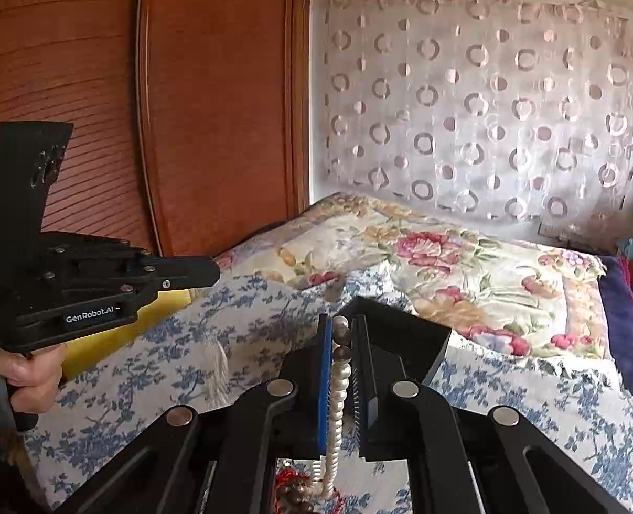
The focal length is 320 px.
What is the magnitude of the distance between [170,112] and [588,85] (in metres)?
2.12

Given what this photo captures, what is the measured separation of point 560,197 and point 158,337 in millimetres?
2133

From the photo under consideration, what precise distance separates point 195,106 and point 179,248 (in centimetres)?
48.0

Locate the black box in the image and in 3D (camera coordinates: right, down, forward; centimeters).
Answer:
(396, 327), at (9.6, 8.6, 37.5)

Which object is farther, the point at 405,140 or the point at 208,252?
the point at 405,140

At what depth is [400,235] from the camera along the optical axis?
1.31 metres

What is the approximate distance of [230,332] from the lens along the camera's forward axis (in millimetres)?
428

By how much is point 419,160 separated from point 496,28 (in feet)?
3.46

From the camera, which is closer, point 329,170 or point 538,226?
point 538,226

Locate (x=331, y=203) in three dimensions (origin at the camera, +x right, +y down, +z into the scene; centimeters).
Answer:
(6.9, -25.5, 152.7)

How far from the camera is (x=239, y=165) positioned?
3.895 ft

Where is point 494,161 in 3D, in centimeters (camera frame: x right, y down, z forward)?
(110.7, -59.8, 173.3)

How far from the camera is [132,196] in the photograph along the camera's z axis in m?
0.86

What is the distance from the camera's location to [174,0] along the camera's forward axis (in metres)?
0.68

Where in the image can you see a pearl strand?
[339,395]

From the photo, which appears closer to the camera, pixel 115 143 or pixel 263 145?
pixel 115 143

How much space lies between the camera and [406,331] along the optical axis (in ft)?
1.21

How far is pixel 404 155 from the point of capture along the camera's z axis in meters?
2.06

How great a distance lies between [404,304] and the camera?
781 mm
